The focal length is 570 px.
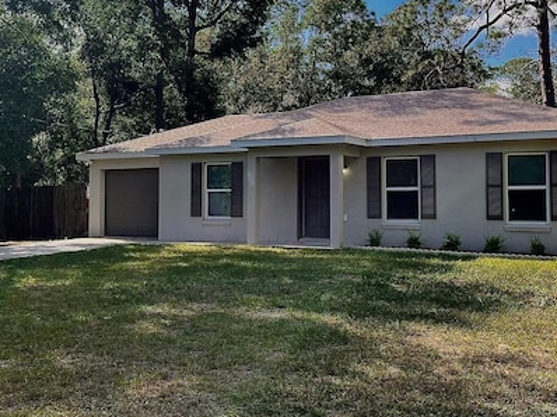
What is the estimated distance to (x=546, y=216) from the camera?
1100cm

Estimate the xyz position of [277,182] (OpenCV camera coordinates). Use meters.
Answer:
(-0.01, -0.64, 13.65)

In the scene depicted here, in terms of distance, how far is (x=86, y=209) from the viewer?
16844 millimetres

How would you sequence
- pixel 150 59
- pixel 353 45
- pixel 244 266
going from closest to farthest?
pixel 244 266 → pixel 150 59 → pixel 353 45

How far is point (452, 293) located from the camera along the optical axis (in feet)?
24.1

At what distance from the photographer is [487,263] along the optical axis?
9522 millimetres

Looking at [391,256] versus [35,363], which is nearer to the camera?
[35,363]

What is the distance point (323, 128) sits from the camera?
12.2 meters

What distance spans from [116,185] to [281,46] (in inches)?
652

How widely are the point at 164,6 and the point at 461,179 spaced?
17.4 m

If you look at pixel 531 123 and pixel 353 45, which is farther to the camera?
pixel 353 45

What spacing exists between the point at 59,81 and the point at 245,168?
808 centimetres

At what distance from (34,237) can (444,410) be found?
602 inches

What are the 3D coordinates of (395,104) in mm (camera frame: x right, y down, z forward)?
(3168, -2828, 15032)

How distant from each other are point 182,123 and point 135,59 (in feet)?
10.9

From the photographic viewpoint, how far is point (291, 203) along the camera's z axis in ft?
45.4

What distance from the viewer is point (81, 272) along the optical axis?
931 cm

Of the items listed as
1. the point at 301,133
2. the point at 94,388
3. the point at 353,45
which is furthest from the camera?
the point at 353,45

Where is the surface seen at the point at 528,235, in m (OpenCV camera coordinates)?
(5.01, 0.54, 11.16)

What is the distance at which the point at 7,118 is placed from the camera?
609 inches

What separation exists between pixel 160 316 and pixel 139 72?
1917 cm

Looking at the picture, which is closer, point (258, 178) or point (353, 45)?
point (258, 178)

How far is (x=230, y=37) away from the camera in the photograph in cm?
2395
